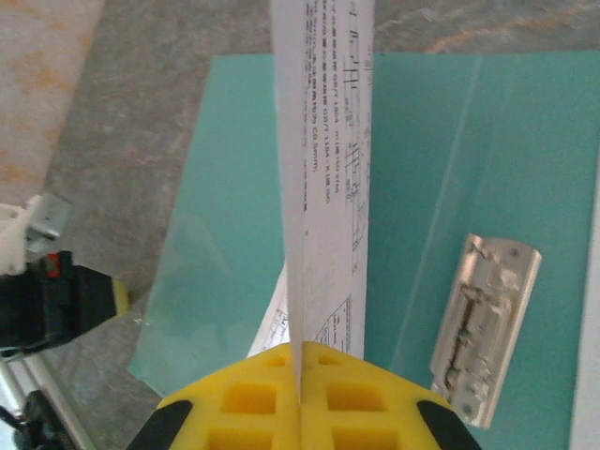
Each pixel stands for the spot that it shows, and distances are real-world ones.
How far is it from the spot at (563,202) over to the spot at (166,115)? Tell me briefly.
Close to 34.4 centimeters.
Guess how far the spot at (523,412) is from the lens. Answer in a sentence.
It's 18.2 centimeters away.
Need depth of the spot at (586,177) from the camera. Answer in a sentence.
The depth is 18.1 centimeters.
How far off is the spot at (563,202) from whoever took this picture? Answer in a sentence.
I'd estimate 18.4 centimeters.
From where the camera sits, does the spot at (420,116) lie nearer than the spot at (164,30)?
yes
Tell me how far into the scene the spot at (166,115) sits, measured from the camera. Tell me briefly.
Estimated at 37.1 centimeters.
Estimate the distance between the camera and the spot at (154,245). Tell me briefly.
35.6 centimeters.
